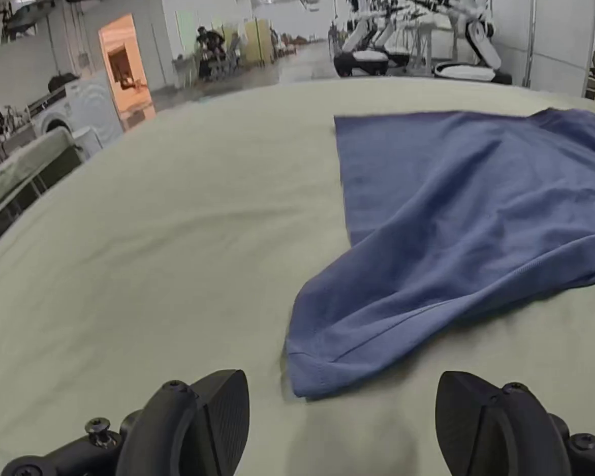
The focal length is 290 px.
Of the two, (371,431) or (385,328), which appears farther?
(385,328)

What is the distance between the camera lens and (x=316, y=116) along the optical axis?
0.516 m

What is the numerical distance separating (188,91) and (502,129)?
6553 millimetres

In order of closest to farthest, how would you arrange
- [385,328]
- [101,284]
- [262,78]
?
[385,328] < [101,284] < [262,78]

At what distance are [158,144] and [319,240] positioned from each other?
536 mm

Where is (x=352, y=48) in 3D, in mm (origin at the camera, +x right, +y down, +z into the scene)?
(648, -2543, 3273)

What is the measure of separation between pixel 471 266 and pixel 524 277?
0.040 m

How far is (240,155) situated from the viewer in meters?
0.408

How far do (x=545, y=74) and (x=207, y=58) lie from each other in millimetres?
6589

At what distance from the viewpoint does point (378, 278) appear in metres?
0.188

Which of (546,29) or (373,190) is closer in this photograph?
(373,190)

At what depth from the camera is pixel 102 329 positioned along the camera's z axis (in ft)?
0.643

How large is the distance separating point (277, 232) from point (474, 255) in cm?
16.0

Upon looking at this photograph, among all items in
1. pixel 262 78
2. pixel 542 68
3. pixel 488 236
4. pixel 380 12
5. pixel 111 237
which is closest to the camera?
pixel 488 236

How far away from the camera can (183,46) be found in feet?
19.116

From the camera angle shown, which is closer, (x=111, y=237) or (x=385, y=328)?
(x=385, y=328)

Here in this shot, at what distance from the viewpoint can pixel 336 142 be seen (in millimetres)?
388

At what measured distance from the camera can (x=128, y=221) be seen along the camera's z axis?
31.8cm

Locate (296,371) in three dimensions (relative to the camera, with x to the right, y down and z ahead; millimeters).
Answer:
(-2, 74, 150)

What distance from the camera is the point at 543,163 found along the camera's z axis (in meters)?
0.275

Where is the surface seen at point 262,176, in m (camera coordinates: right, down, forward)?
(-0.042, -0.073, 0.338)

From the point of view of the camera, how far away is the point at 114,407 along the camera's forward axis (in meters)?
0.148

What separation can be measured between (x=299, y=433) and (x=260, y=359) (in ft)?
0.160
